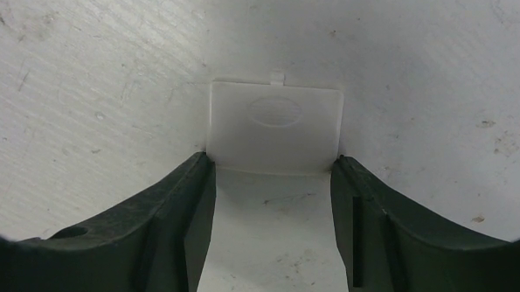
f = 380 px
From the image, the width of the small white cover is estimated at 4.9 centimeters.
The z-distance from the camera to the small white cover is 14.1 centimeters.
